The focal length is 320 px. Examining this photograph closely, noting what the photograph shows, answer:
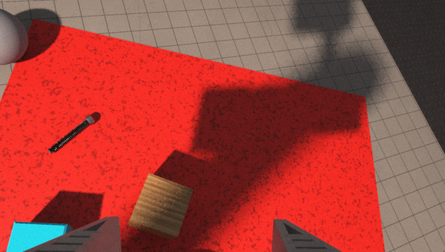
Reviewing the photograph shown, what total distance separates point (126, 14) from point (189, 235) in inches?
7.89

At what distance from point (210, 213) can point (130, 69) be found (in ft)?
0.447

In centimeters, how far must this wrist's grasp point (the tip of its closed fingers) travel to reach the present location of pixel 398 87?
32.9

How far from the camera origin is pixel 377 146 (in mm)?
319

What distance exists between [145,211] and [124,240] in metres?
0.037

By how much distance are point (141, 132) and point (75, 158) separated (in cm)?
5.1

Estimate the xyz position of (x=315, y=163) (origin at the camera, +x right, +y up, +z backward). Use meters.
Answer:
(0.084, -0.034, -0.290)

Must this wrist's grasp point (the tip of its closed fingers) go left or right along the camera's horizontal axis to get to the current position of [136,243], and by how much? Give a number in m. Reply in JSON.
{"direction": "left", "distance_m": 0.050}

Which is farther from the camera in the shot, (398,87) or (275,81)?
(398,87)

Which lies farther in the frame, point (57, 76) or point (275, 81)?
point (275, 81)

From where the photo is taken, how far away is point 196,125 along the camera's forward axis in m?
0.270

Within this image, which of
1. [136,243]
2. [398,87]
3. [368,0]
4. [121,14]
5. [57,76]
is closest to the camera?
[136,243]

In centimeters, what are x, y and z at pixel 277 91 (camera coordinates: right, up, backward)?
(5.3, 3.3, -30.8)

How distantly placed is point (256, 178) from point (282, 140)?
45 mm

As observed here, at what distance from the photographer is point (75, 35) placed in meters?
0.269

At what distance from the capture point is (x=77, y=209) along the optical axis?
0.722 ft

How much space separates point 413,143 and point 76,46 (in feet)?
1.112

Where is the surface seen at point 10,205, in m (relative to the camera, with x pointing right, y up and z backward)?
(-0.139, -0.052, -0.209)

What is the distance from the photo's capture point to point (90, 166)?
0.233 meters

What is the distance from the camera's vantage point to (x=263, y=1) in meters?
0.350

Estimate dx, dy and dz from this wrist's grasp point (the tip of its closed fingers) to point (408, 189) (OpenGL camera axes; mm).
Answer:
(190, -19, -188)

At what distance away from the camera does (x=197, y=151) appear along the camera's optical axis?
26.1 cm

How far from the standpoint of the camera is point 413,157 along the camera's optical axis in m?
0.328

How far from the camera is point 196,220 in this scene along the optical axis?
24.0cm

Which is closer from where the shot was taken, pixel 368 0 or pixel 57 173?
pixel 57 173

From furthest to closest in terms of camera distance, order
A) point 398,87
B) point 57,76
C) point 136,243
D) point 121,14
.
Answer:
1. point 398,87
2. point 121,14
3. point 57,76
4. point 136,243
